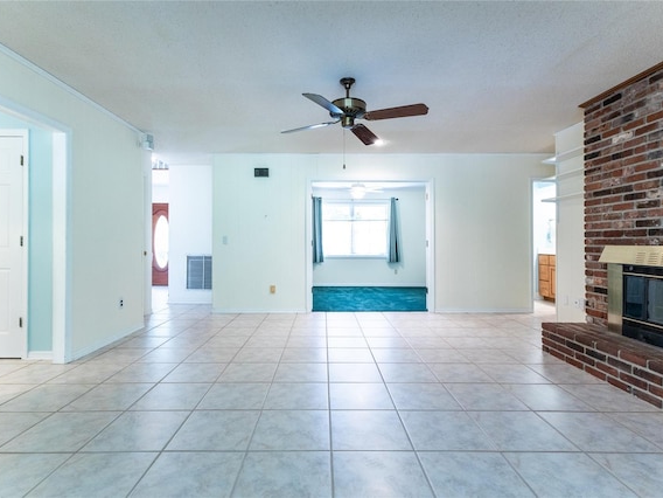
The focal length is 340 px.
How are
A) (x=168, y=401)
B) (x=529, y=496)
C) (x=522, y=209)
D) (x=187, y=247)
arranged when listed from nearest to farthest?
(x=529, y=496)
(x=168, y=401)
(x=522, y=209)
(x=187, y=247)

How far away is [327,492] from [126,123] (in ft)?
13.3

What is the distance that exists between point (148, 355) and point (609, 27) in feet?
13.7

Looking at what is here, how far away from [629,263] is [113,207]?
476cm

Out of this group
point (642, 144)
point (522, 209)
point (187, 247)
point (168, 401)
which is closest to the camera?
point (168, 401)

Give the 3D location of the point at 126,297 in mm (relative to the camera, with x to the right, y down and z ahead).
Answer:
(-2283, 541, 3849)

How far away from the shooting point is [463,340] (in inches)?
139

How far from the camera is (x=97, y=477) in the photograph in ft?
4.86

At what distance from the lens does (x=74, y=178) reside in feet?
10.0

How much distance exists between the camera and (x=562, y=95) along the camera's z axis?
2965 millimetres

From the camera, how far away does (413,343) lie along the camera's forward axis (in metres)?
3.47

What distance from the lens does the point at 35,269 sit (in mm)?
2995

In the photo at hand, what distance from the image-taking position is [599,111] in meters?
3.04

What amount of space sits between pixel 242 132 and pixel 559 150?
148 inches

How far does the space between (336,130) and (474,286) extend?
3.00 metres

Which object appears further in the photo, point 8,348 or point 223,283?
point 223,283

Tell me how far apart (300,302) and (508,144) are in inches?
141

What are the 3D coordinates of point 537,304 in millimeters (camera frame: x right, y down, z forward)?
(3453, 930, 5659)

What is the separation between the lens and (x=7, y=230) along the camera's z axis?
2.98 m

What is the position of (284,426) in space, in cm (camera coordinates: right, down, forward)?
(-26, 97, 187)

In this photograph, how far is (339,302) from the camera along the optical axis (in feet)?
19.7

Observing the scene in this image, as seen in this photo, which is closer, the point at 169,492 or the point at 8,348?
the point at 169,492

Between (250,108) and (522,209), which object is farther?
(522,209)
